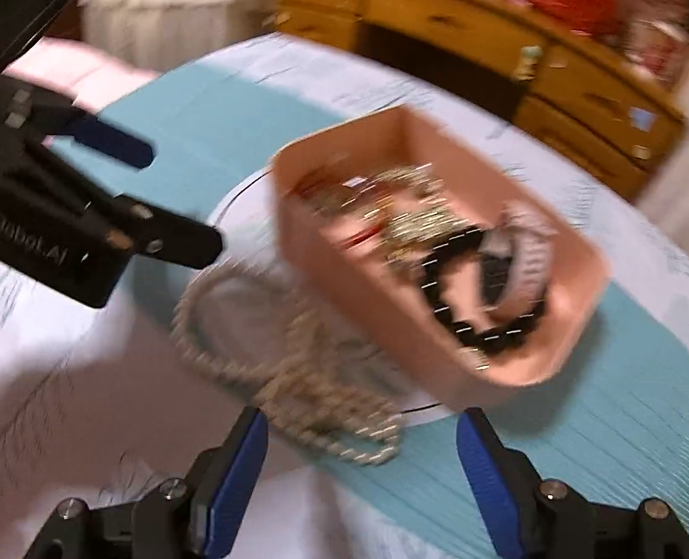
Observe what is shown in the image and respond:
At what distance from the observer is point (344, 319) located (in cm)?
19.4

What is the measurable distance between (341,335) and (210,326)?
6.8 cm

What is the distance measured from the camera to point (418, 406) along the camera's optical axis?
0.17 meters

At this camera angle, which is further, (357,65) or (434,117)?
(357,65)

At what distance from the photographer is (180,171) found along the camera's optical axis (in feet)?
0.82

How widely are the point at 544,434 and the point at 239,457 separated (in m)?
0.16

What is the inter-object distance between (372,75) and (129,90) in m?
0.49

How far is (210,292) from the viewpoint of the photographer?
195 mm

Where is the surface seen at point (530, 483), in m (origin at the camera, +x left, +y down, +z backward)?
(-0.044, 0.047, -0.072)

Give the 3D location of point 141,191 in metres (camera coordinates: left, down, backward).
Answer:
(0.144, -0.065, -0.236)

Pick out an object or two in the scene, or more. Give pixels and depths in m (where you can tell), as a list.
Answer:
- pearl necklace [299,378]
- white watch [528,255]: 0.165 m
- pink tray [559,347]
- black bead bracelet [478,322]

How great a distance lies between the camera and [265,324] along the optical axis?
0.19 meters

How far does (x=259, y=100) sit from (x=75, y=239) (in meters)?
0.28

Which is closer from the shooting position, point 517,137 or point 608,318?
point 608,318

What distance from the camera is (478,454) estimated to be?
0.302 feet

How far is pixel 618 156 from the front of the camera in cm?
67.2

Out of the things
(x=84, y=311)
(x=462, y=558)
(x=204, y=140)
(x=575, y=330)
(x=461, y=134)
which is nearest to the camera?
(x=462, y=558)

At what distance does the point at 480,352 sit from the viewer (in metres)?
0.18
